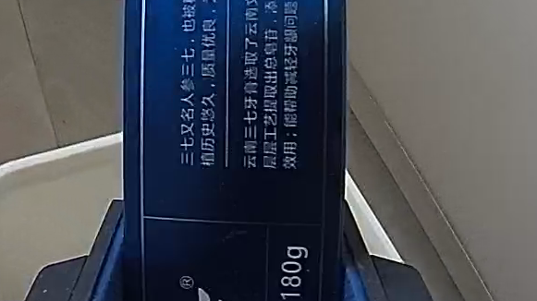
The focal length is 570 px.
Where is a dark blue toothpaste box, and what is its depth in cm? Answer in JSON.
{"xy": [234, 64], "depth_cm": 10.0}
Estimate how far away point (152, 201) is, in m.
0.10
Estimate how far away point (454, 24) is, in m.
0.52
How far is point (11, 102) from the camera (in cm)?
60.1
